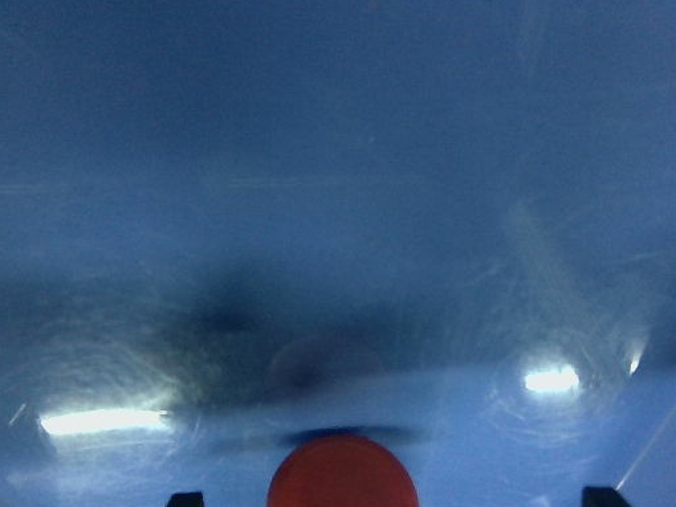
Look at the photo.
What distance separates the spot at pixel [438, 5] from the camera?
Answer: 97 mm
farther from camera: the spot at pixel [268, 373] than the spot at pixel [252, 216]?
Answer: yep
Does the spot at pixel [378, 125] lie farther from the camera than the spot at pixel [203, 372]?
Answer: nope
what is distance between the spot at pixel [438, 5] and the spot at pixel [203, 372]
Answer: 94 mm
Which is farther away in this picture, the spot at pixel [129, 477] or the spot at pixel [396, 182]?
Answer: the spot at pixel [129, 477]
